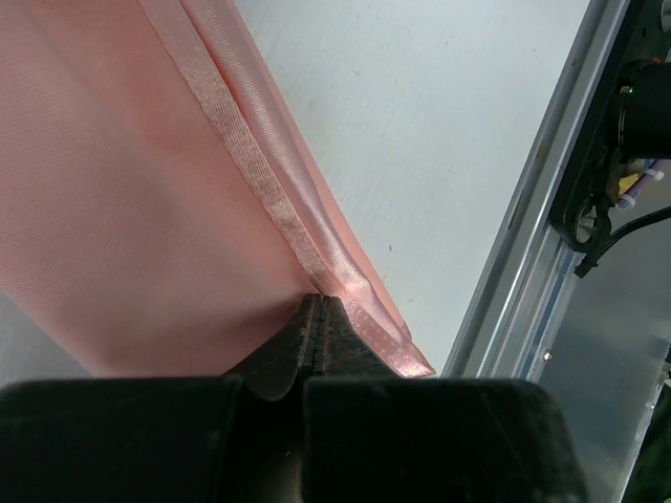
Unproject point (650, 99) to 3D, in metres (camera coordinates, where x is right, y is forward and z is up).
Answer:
(0.197, 0.257, 0.100)

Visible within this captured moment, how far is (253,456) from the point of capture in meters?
0.046

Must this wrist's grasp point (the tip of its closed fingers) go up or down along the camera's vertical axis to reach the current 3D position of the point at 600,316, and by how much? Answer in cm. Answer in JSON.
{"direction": "down", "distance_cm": 3.9}

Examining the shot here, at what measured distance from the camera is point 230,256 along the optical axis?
13.1 centimetres

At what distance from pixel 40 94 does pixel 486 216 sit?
0.198 meters

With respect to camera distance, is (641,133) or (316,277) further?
(641,133)

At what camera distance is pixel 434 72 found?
17.3 centimetres

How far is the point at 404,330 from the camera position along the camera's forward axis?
19.3cm

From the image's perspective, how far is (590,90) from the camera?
26.7 centimetres

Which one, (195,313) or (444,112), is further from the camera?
(444,112)

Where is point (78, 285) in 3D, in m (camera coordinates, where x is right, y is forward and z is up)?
(-0.069, 0.108, -0.007)

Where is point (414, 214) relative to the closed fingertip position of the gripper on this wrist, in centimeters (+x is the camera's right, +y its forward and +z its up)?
(4.0, 3.5, 3.6)

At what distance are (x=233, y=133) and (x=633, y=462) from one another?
74.9 cm

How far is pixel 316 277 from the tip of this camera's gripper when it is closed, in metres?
0.010

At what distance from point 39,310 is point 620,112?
0.329m

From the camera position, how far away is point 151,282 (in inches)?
4.68

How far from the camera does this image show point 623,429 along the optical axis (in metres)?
0.526

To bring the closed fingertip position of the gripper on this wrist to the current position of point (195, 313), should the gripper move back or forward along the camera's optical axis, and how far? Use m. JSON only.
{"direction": "back", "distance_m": 0.021}

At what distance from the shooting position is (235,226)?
5.17 inches

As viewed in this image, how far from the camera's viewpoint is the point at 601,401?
436 millimetres

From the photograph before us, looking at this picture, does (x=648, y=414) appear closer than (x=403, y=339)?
No

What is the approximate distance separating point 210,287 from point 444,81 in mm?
131

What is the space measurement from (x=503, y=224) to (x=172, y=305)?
18.9cm

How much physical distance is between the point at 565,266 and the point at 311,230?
0.771 feet

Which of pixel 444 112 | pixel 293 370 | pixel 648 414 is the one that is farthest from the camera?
pixel 648 414

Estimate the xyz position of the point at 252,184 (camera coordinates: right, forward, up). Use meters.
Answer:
(-0.028, 0.131, 0.023)

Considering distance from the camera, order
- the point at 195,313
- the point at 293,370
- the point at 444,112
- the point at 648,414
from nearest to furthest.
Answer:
1. the point at 293,370
2. the point at 195,313
3. the point at 444,112
4. the point at 648,414
